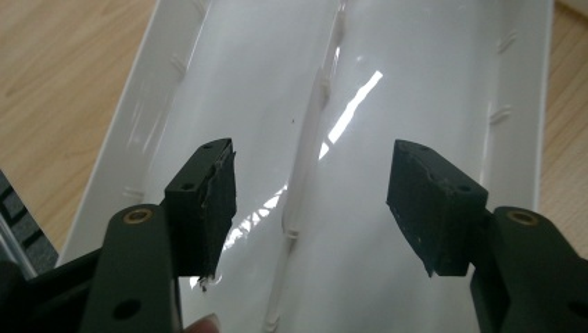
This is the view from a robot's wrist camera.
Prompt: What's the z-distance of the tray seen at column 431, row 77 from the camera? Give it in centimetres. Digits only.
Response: 15.5

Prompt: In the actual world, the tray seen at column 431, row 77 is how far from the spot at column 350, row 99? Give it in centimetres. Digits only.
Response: 4.3

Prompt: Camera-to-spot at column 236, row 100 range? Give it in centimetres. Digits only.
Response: 16.6

